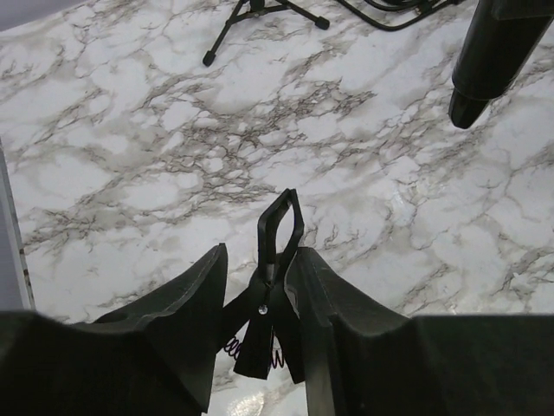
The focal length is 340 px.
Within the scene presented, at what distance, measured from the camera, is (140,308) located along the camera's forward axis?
3.18 inches

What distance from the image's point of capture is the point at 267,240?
156 mm

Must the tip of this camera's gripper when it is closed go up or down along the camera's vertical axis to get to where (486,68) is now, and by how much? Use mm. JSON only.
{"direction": "up", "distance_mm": 92}

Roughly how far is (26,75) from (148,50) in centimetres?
19.6

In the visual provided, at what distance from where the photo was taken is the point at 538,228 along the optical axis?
0.448 m

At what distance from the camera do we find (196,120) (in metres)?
0.499

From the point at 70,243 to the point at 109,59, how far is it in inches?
11.45

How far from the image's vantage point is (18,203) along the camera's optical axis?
483mm

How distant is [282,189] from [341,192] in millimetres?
81

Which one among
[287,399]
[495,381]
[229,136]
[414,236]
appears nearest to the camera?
[495,381]

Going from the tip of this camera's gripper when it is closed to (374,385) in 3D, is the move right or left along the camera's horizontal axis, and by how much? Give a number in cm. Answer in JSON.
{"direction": "right", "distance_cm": 1.9}

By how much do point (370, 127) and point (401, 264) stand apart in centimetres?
19.7

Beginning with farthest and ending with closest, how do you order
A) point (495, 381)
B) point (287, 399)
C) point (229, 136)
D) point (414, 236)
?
point (229, 136), point (414, 236), point (287, 399), point (495, 381)

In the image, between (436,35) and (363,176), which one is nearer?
(363,176)

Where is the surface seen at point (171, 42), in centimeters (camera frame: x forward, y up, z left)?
(52.9, 26.6, 16.9)

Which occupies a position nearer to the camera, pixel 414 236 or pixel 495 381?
pixel 495 381

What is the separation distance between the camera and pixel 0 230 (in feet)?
1.589

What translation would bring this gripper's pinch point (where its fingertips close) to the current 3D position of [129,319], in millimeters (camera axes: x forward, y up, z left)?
(-76, -4, 26)

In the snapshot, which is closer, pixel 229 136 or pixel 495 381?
pixel 495 381

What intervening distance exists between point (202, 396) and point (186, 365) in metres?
0.022

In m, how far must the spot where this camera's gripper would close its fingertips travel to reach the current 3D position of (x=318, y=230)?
0.316

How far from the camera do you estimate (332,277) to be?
4.09 inches

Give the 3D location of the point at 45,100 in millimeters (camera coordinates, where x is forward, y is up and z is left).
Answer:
(516, 172, 360)

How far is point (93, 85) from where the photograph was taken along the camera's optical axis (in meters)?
0.518

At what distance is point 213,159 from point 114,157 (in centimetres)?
14.6

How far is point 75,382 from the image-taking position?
4.2 cm

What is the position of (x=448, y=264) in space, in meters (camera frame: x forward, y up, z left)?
(0.443, -0.069, -0.223)
